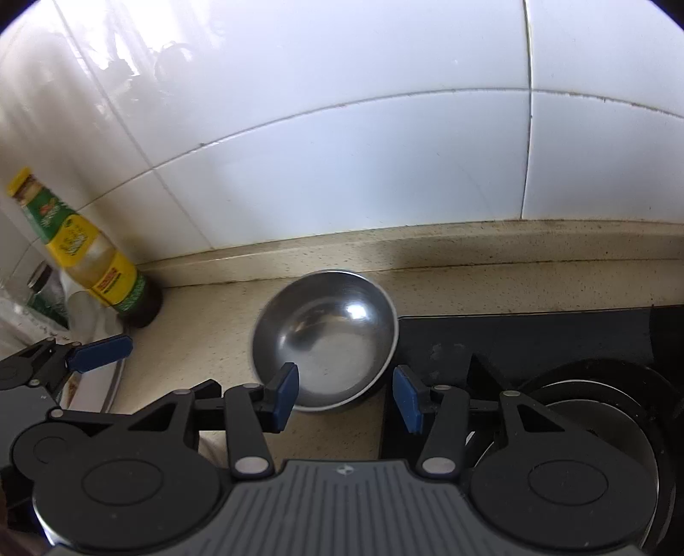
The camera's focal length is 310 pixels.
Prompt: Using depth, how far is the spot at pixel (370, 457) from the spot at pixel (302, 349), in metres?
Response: 0.10

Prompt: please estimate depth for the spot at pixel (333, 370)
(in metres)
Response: 0.24

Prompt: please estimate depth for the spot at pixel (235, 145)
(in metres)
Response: 0.23

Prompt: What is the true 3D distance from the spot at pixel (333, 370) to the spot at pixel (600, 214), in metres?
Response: 0.28

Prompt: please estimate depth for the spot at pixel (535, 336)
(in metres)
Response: 0.23

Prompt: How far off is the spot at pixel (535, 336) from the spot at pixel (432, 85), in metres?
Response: 0.21

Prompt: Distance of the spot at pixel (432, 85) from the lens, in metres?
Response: 0.17

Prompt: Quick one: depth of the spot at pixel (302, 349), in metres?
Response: 0.24

